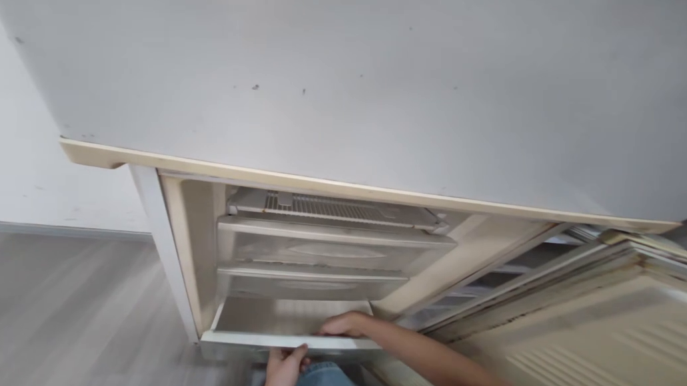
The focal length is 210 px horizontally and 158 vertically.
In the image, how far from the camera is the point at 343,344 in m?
0.408

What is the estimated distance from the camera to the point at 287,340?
378mm

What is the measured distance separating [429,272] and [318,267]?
0.229 m

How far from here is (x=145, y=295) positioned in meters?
0.557

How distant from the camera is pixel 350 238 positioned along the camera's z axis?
1.060ft

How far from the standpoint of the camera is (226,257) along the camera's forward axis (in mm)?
312

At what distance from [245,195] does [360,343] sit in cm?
46.6

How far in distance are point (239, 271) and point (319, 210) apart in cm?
21.1

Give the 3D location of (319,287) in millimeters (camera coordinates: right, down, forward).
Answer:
(-57, 296, 468)

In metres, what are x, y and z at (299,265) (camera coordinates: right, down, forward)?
(-0.076, 0.170, 0.345)

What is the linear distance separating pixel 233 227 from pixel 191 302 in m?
0.263

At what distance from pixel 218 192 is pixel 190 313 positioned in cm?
38.8

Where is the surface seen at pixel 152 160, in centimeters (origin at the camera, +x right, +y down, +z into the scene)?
(-10.6, -2.5, 9.7)

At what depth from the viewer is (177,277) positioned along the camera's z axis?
0.855ft

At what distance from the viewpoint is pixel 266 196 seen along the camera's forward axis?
0.336 m

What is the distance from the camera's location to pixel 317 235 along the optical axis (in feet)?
0.994

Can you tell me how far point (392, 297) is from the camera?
50.6cm
